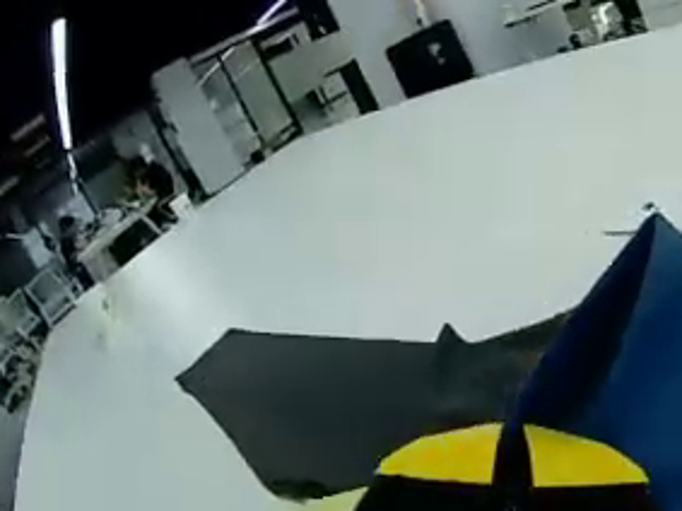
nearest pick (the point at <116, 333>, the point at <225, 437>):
The point at <225, 437>
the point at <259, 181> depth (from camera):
145.1 centimeters
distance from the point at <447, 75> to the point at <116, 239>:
405.7 centimeters
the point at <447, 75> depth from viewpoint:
245.5 centimeters
